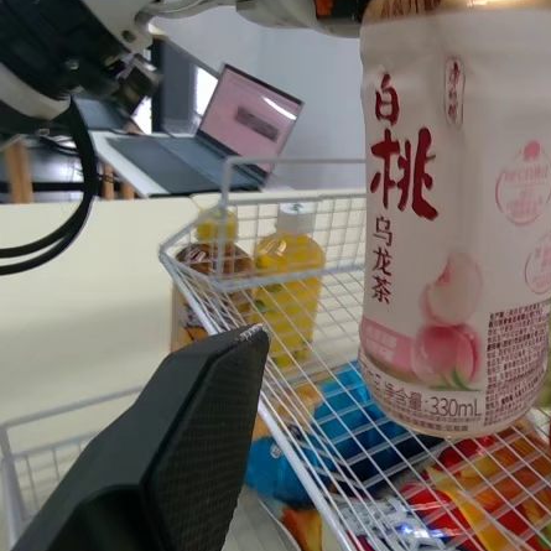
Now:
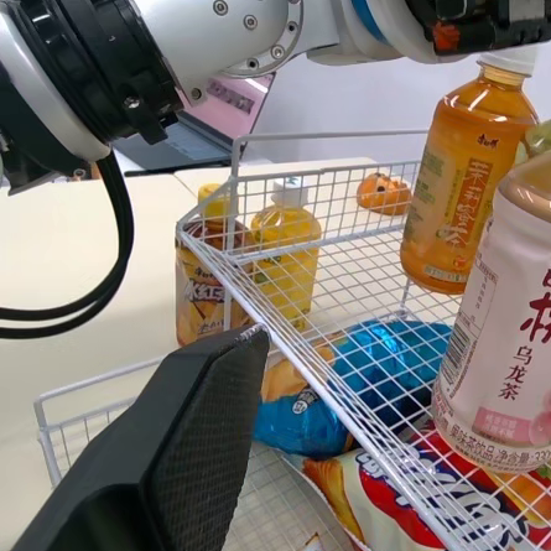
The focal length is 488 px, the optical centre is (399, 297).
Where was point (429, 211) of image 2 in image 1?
hidden
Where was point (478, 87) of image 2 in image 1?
hidden
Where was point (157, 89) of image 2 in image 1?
moved
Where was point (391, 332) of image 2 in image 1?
hidden
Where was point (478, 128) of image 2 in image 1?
hidden
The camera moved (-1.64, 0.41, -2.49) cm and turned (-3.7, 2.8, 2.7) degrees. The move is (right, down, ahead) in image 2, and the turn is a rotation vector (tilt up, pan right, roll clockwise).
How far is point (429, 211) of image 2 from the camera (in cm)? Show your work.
Same point in image 1: hidden, so can't triangulate
Estimated depth ≈ 30.8 cm
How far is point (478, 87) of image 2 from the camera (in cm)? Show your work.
Same point in image 1: hidden, so can't triangulate
Estimated depth ≈ 28.0 cm
